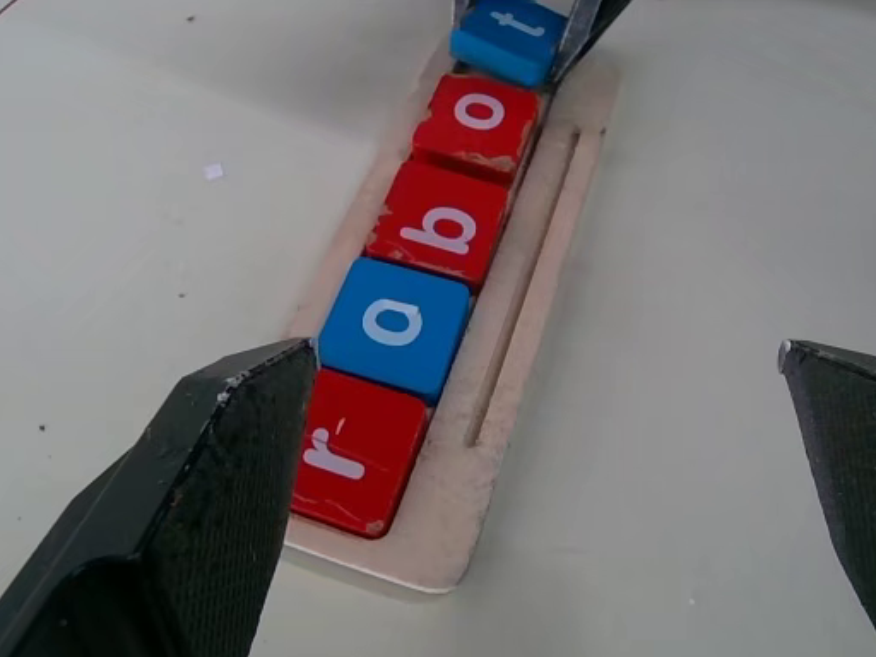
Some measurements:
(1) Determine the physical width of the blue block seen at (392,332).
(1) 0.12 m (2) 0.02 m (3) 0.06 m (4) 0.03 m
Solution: (4) 0.03 m
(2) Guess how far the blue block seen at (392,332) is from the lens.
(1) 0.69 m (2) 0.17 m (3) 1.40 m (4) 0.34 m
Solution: (2) 0.17 m
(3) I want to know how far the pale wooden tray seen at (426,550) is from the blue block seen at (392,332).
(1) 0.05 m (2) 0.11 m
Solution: (1) 0.05 m
